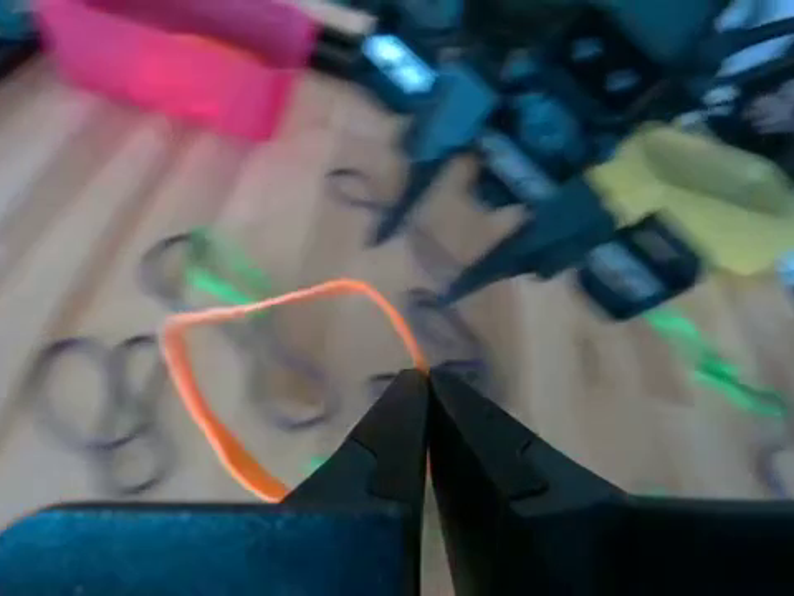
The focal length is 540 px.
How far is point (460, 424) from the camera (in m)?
0.079
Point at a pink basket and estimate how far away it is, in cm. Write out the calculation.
Pixel: (202, 58)
Edges: (60, 70), (300, 70)
Size in pixels = 300 - 60 = 240 px
True size ~ 17.9 cm
Distance from the camera = focal length * true size / size in pixels = 540 * 17.9 / 240 = 40.3 cm
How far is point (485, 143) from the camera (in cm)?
24.0
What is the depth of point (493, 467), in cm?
6.6
